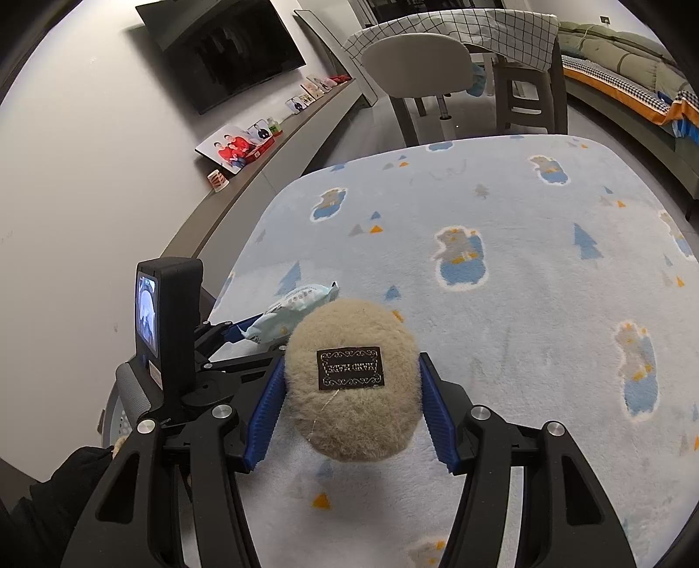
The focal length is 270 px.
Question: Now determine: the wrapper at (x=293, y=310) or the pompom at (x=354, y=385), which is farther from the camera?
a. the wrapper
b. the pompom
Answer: a

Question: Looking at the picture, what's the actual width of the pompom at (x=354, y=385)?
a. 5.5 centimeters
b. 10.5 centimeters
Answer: a

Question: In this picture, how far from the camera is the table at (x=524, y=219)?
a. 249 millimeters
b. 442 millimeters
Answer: a

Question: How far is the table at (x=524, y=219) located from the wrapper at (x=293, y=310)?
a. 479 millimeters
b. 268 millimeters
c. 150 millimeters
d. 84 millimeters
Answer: b

